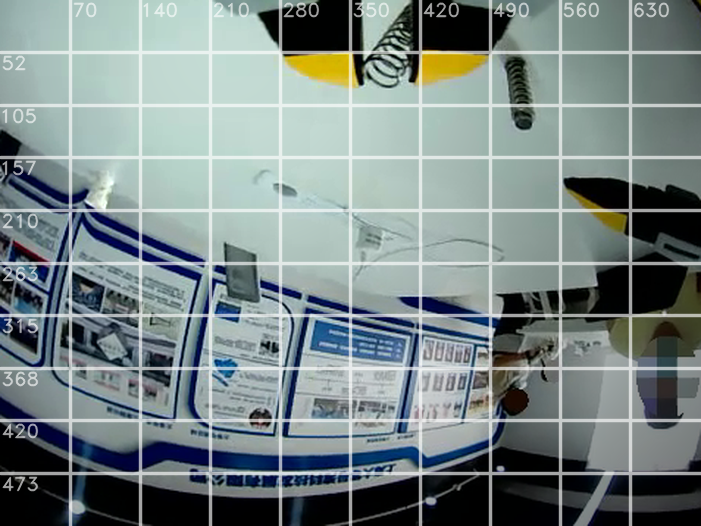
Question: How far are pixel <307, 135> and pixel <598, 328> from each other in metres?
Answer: Approx. 2.19 metres

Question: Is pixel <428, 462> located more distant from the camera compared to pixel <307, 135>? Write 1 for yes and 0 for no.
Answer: 1

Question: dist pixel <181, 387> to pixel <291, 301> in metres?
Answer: Approx. 1.07 metres

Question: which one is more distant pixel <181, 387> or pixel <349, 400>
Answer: Pixel <349, 400>

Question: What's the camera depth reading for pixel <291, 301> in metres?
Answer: Approx. 2.34 metres

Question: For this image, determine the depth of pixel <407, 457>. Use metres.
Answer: Approx. 2.86 metres

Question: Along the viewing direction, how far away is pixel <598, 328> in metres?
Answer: Approx. 1.55 metres

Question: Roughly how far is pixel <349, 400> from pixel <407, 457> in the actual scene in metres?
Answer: Approx. 1.15 metres

